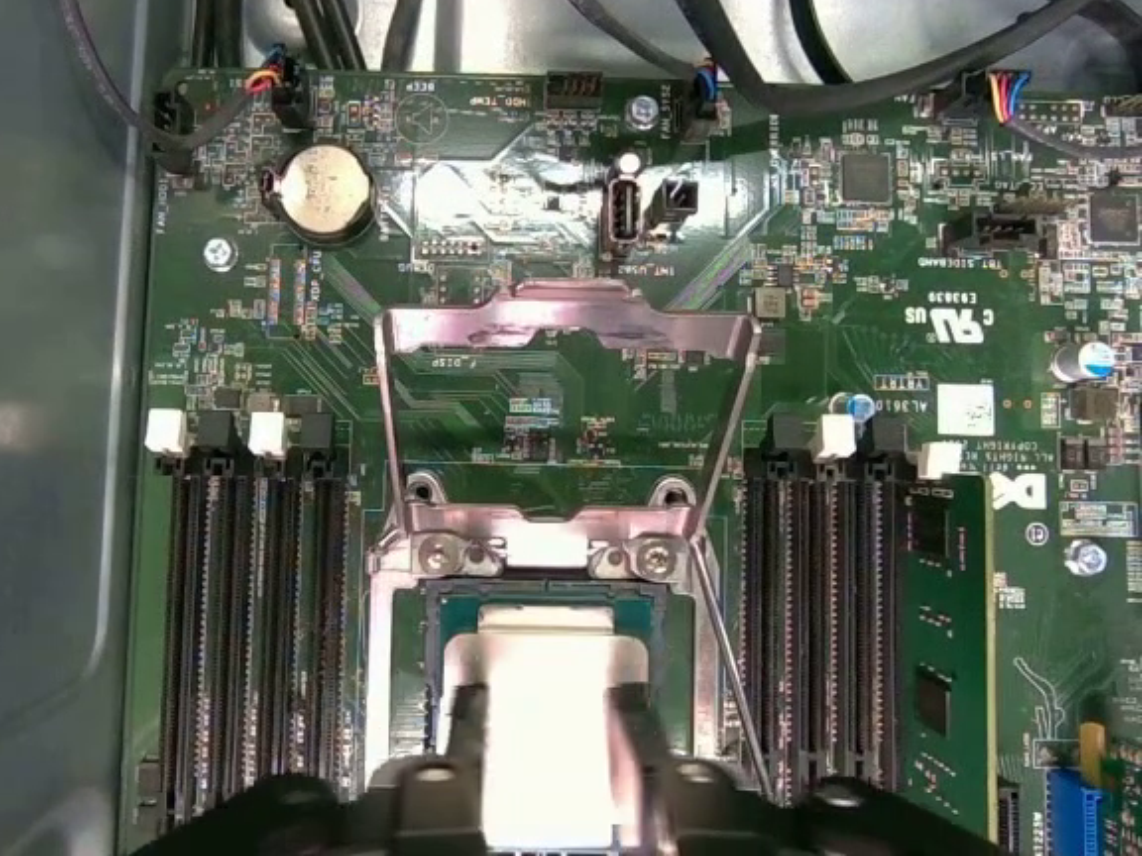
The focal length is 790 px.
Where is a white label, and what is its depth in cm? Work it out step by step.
Location: (964, 405)
Opposite edges: (936, 411), (994, 411)
Size in pixels = 994 - 936 = 58 px
Actual size ≈ 1.3 cm
Depth = focal length * actual size / size in pixels = 790 * 1.3 / 58 = 17.7 cm
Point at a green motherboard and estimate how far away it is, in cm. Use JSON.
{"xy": [932, 619], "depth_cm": 15.7}
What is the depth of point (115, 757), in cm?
16.9
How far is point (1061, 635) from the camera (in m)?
0.174
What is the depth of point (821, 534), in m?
0.171
